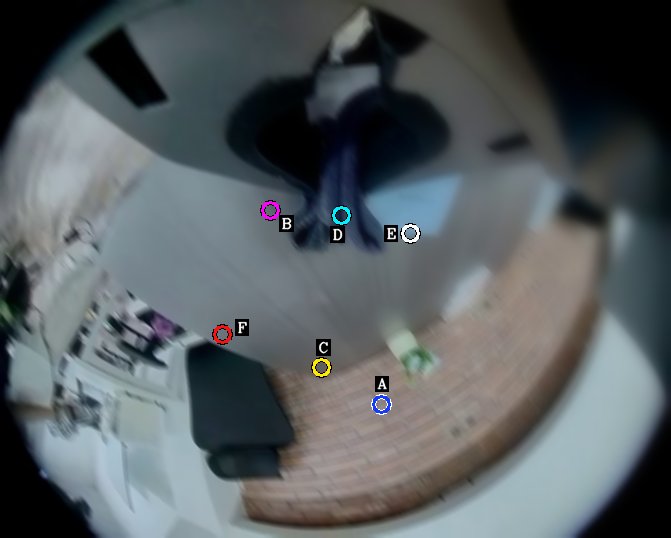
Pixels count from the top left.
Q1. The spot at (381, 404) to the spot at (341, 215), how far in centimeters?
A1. about 72.7 centimeters

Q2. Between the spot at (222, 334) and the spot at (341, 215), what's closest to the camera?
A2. the spot at (341, 215)

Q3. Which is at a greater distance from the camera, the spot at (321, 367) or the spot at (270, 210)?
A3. the spot at (321, 367)

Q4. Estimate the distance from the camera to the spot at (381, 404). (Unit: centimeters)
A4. about 50.8 centimeters

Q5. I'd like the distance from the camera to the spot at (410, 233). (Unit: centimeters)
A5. about 21.4 centimeters

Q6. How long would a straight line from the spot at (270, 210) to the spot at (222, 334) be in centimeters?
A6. about 23.9 centimeters

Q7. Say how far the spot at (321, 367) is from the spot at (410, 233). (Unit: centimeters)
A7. about 53.0 centimeters

